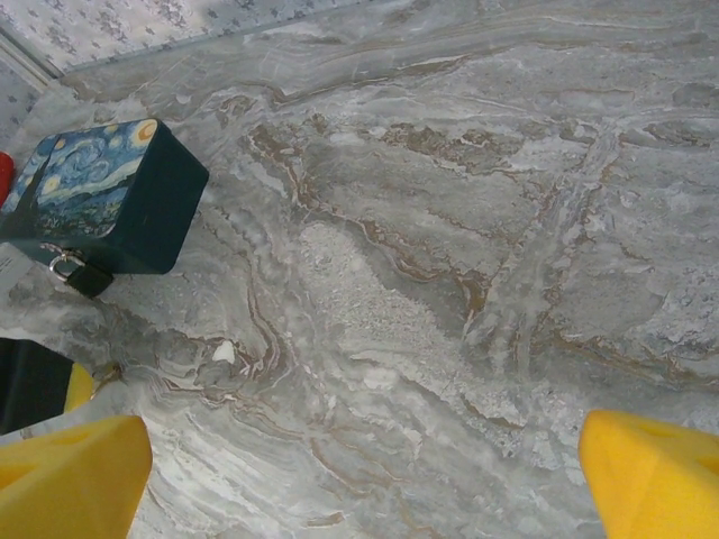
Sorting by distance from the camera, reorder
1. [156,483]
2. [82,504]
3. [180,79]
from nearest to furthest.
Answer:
[82,504] < [156,483] < [180,79]

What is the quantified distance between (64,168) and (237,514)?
0.355 m

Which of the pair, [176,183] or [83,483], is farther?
[176,183]

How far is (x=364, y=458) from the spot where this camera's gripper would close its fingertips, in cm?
20.1

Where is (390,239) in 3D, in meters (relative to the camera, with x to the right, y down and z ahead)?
(0.023, -0.024, 0.344)

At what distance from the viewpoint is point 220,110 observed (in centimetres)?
50.5

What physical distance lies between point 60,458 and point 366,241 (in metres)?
0.289

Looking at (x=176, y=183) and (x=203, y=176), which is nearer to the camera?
(x=176, y=183)

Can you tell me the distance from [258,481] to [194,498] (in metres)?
0.052

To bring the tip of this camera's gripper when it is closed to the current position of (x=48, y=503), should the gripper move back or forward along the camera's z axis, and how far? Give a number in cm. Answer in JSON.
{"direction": "back", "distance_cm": 2.7}

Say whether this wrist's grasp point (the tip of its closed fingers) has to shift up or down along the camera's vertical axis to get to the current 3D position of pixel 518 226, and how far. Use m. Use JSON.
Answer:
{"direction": "up", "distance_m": 0.066}

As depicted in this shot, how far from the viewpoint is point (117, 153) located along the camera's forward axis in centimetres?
39.8

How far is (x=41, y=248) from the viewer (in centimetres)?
40.4

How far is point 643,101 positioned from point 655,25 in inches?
3.21

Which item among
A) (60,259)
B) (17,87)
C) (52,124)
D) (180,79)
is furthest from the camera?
(17,87)

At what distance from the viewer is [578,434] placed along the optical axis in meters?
0.242

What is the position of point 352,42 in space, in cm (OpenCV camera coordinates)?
(-1.0, -24.9, 47.7)

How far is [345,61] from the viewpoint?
46.6cm

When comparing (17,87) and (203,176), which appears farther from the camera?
(17,87)

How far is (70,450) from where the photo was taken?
0.244 ft

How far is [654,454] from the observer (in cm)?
7.2

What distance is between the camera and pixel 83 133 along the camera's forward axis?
17.17 inches

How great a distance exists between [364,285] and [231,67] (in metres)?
0.370

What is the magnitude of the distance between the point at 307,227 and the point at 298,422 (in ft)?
0.530

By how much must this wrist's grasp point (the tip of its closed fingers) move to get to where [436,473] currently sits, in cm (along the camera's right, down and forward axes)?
(4.4, 8.5, 16.5)

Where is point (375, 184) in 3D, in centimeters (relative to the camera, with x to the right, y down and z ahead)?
(1.3, -7.3, 37.4)

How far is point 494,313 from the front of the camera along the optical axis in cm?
28.9
